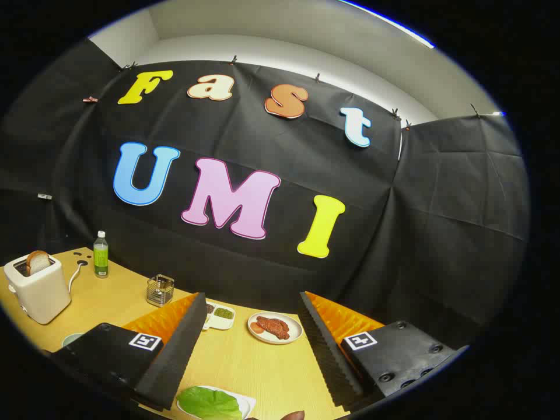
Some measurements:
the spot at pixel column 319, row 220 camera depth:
79.8 centimetres
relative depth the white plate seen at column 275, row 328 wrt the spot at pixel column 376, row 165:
-32.6 centimetres
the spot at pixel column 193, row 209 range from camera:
69.8 centimetres
